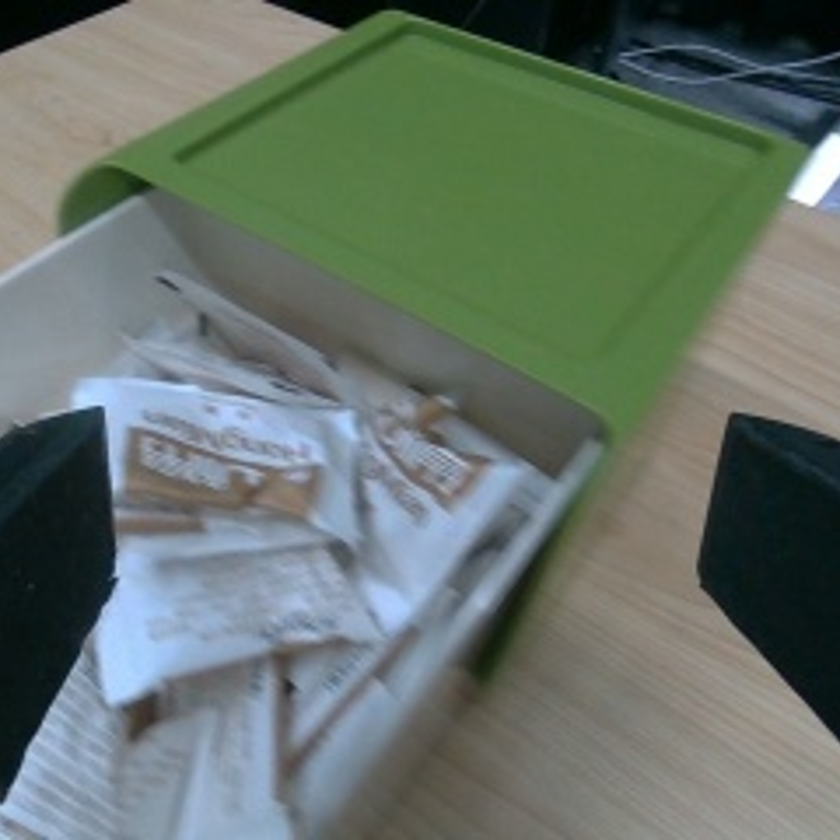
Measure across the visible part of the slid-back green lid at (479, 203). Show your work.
Actual span ~ 13.5 cm
Edges: (216, 102), (712, 294)
Span in pixels = sqrt((712 - 216)**2 + (294 - 102)**2) = 532 px
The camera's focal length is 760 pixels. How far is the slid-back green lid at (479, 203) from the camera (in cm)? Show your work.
Depth = focal length * actual span / span in pixels = 760 * 13.5 / 532 = 19.3 cm
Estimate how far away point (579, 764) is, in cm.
21.9
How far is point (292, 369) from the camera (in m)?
0.211
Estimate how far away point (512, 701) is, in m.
0.231
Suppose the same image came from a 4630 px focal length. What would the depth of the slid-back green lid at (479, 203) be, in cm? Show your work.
Depth = focal length * actual span / span in pixels = 4630 * 13.5 / 532 = 117.5 cm
